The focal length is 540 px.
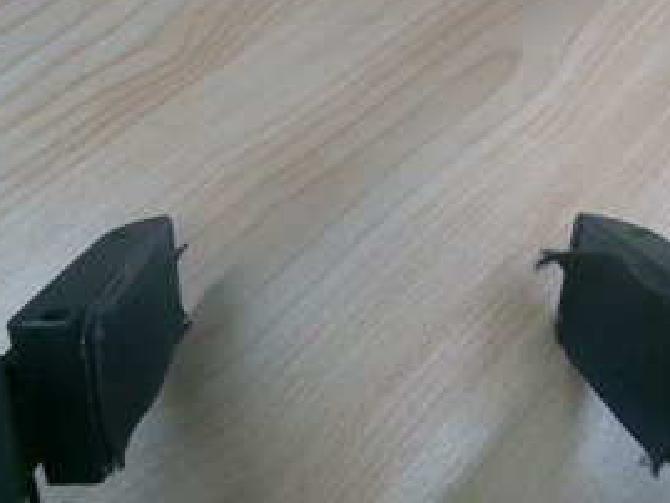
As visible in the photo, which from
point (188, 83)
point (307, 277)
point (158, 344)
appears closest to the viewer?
point (158, 344)

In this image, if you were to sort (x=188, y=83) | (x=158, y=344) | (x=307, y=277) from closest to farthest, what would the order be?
1. (x=158, y=344)
2. (x=307, y=277)
3. (x=188, y=83)

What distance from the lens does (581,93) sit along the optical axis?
128 millimetres

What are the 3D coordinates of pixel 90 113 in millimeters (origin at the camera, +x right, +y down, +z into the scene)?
(-57, -32, 126)

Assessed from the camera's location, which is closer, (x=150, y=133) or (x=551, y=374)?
(x=551, y=374)

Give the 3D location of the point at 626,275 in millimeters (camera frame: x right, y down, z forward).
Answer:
(42, 3, 78)

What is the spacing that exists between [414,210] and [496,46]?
0.051 m

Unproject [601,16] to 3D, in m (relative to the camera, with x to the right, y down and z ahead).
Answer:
(0.068, -0.060, 0.138)

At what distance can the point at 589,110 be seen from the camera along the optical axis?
0.126 meters

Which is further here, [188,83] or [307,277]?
[188,83]

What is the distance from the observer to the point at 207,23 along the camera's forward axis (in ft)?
0.448

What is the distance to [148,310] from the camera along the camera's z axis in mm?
82

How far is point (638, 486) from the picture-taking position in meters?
0.093

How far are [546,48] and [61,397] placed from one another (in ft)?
0.421

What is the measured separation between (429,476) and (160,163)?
0.085 m

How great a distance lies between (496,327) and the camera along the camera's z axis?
0.105 m

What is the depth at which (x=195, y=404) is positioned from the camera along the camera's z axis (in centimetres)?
9.9

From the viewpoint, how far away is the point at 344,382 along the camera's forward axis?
0.100 meters

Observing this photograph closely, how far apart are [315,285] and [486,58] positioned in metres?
0.071

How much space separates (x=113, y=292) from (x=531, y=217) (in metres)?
0.084

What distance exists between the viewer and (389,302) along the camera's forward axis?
0.350ft

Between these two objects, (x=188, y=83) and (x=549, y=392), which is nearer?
(x=549, y=392)
